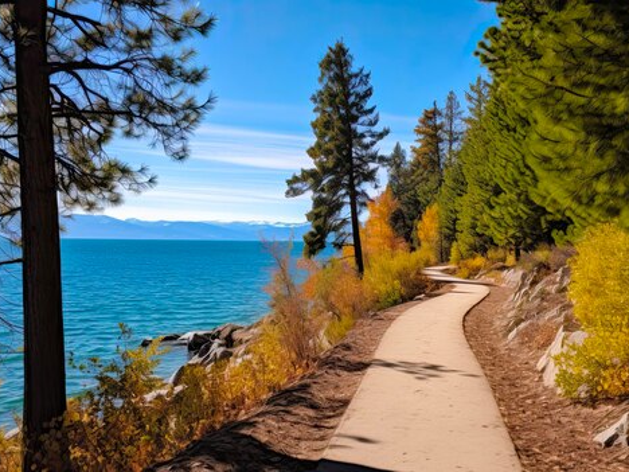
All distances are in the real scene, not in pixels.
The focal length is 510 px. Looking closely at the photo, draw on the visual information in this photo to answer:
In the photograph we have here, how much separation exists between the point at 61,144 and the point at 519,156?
16020 millimetres

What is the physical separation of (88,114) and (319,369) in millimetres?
5566

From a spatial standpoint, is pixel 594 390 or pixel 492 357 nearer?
pixel 594 390

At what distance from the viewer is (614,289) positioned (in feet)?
21.5

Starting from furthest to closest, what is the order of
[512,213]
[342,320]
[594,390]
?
[512,213], [342,320], [594,390]

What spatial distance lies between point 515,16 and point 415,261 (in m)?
14.1

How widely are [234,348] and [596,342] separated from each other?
57.9 feet

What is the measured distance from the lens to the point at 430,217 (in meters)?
50.7

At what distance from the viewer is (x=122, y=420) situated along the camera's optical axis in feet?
19.4

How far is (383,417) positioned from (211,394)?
2781 millimetres

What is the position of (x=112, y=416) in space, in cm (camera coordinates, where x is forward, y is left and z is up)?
(590, 232, -207)

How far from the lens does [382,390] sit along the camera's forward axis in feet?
24.5

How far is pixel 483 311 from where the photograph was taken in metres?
16.4

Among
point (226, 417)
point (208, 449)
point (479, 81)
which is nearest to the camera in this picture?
point (208, 449)

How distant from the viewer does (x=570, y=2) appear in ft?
22.0

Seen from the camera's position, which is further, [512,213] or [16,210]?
[512,213]

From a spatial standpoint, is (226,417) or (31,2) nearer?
(31,2)

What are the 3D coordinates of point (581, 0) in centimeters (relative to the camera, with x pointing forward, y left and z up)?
(644, -345, 304)

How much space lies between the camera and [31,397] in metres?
6.12

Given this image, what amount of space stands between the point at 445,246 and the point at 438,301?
127 feet

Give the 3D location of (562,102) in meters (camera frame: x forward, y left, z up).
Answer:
(6.26, -3.11, 1.67)

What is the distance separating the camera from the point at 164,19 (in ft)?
22.9

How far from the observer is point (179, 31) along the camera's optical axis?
706 centimetres
